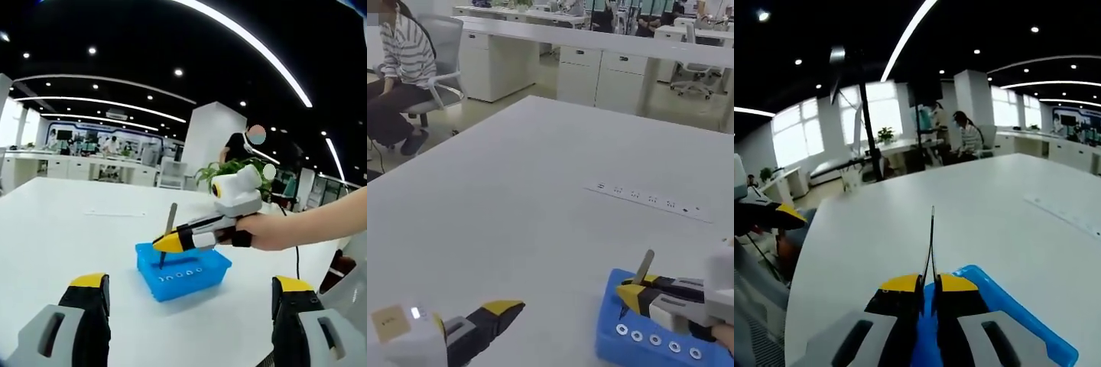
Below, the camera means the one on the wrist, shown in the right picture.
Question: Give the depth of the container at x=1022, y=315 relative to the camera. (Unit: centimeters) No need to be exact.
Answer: approximately 8 cm

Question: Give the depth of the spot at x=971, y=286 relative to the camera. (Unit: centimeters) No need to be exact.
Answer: approximately 7 cm

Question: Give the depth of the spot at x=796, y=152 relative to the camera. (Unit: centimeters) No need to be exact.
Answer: approximately 333 cm

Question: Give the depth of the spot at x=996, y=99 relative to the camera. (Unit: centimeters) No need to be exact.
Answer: approximately 418 cm

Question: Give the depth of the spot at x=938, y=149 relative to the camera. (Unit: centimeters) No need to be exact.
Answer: approximately 242 cm

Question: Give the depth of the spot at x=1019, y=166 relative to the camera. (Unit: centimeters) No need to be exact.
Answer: approximately 65 cm

